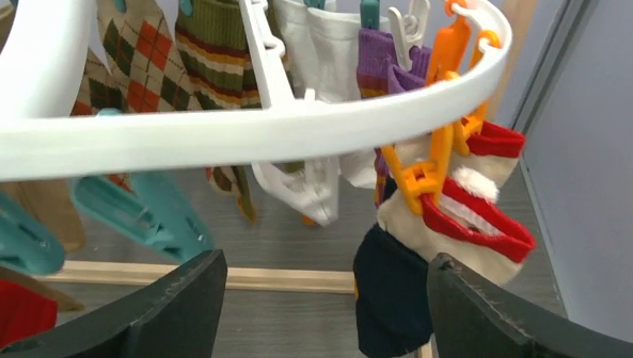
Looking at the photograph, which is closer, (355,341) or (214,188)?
(355,341)

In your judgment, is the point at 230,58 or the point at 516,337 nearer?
the point at 516,337

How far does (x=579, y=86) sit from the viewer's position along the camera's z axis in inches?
24.11

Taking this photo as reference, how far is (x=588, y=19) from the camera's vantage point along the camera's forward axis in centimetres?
59.2

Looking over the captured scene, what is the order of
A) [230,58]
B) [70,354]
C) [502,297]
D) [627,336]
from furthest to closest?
[627,336] > [230,58] > [502,297] > [70,354]

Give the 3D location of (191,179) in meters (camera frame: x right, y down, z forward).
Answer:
(-0.194, 0.002, 0.730)

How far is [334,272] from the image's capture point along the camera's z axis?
0.58 metres

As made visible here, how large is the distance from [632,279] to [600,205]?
0.10 m

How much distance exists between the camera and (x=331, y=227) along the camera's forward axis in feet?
2.19

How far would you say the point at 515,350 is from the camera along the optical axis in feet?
0.26

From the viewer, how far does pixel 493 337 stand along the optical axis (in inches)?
3.48

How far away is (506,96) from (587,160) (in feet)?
0.64

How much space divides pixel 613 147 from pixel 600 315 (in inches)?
8.14

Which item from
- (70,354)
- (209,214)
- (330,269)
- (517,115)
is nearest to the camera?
(70,354)

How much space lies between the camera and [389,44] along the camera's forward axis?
1.156 ft

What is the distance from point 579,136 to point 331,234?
0.36 metres

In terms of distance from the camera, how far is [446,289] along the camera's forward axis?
12.5 centimetres

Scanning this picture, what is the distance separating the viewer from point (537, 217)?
66.9 centimetres

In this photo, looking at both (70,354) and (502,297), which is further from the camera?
(502,297)

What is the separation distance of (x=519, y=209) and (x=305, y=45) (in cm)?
43.3

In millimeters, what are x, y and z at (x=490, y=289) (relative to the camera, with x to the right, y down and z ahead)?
(41, 26, 107)

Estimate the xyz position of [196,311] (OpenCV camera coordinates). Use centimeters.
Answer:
(-3.1, 3.5, 12.1)

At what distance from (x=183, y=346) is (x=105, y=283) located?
580 millimetres
